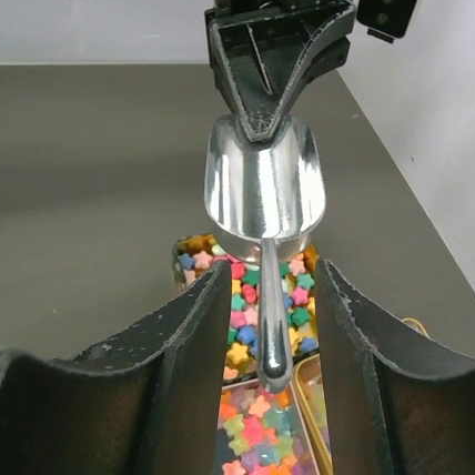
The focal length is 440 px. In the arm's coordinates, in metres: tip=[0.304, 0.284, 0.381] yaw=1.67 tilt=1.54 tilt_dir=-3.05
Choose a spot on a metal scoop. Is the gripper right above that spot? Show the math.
Metal scoop: at (265, 196)
Where the gripper would land: (263, 285)
Gap right in the picture ≈ 0.006 m
Gap up in the picture ≈ 0.062 m
Picture right, in the arm's axes = (cos(yaw), sin(yaw)) = (cos(1.67), sin(1.67)) = (-0.099, 0.995)
Picture up, in the arm's axes = (-sin(yaw), cos(yaw)) = (-0.995, -0.099)
Move = gap right × picture right + gap up × picture up = 0.006 × (-0.099, 0.995) + 0.062 × (-0.995, -0.099) = (-0.062, 0.000) m
New position = tip + move = (0.304, 0.284) + (-0.062, 0.000) = (0.242, 0.284) m
Length of the move = √((-0.062)² + 0.000²) = 0.062 m
Lined up (within 0.02 m)? 0.062 ≥ 0.02, so no
